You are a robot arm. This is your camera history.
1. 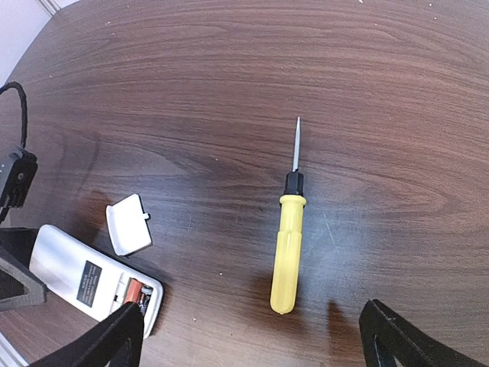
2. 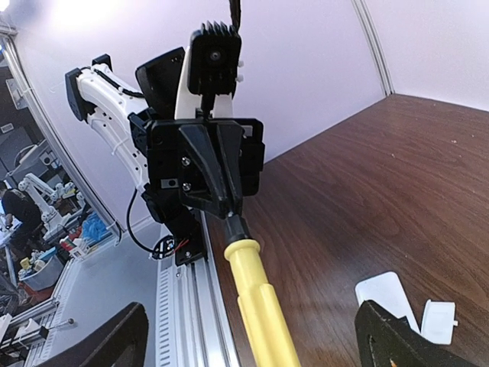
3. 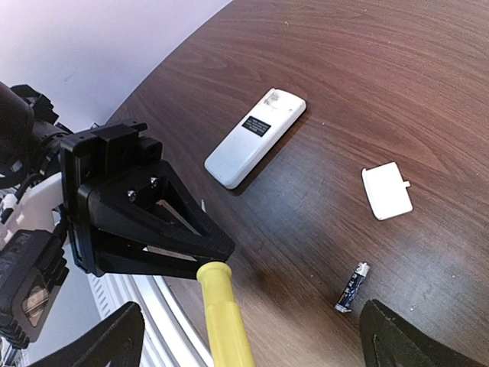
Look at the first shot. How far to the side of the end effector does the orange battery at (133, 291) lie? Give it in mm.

left 92 mm

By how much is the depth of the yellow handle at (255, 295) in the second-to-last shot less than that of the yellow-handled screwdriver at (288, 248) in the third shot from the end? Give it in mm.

60 mm

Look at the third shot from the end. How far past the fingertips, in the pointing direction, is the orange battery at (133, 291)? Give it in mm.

65 mm

